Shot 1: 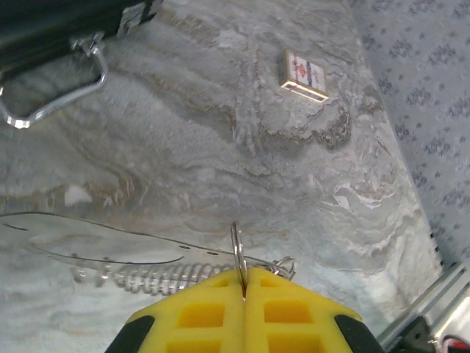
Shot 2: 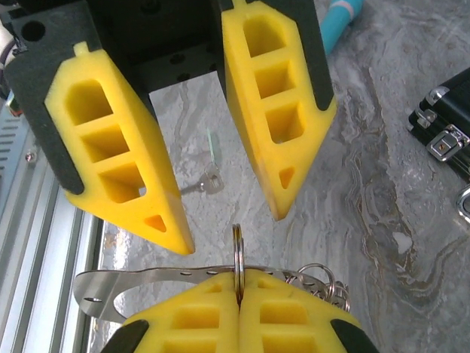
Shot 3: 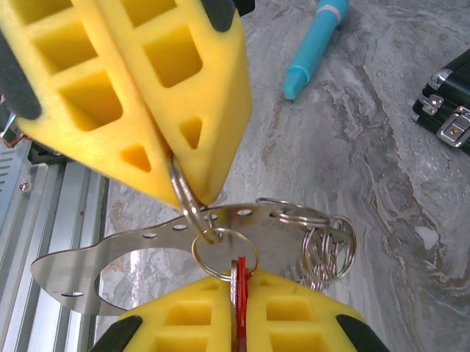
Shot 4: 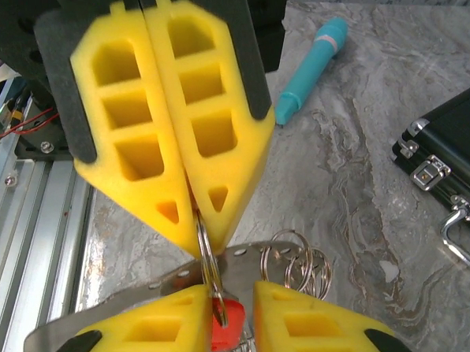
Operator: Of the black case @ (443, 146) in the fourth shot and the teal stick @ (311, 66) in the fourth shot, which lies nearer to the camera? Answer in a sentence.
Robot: Measured from the camera, the closer of the black case @ (443, 146) in the fourth shot and the teal stick @ (311, 66) in the fourth shot is the black case.
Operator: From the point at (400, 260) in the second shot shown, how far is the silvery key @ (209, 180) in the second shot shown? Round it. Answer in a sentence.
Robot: As the crow flies, the point at (400, 260) in the second shot shown to the silvery key @ (209, 180) in the second shot shown is 8 inches.
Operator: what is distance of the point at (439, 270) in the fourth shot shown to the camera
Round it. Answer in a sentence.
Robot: The point at (439, 270) in the fourth shot shown is at a depth of 12 inches.
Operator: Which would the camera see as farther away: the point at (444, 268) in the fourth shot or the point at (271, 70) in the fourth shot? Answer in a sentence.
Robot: Given the point at (444, 268) in the fourth shot and the point at (271, 70) in the fourth shot, the farther one from the lens is the point at (444, 268) in the fourth shot.
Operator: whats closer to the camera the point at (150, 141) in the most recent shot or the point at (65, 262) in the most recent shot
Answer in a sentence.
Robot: Checking the point at (150, 141) in the most recent shot against the point at (65, 262) in the most recent shot, the one with less depth is the point at (150, 141) in the most recent shot.
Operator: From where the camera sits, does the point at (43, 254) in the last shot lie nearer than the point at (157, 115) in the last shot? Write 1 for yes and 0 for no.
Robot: 0
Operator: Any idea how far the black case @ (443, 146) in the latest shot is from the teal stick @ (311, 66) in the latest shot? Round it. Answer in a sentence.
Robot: Taking depth into account, the black case @ (443, 146) in the latest shot and the teal stick @ (311, 66) in the latest shot are 8 inches apart.
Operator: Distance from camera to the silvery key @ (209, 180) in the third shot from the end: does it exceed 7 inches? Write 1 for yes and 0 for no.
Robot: 1
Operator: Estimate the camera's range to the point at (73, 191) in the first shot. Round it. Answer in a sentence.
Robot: The depth of the point at (73, 191) in the first shot is 10 inches.
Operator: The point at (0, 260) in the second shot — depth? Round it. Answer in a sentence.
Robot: From where the picture was taken, the point at (0, 260) in the second shot is about 11 inches away.
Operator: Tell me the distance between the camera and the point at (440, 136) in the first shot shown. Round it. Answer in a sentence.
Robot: By my estimate, the point at (440, 136) in the first shot shown is 23 inches from the camera.
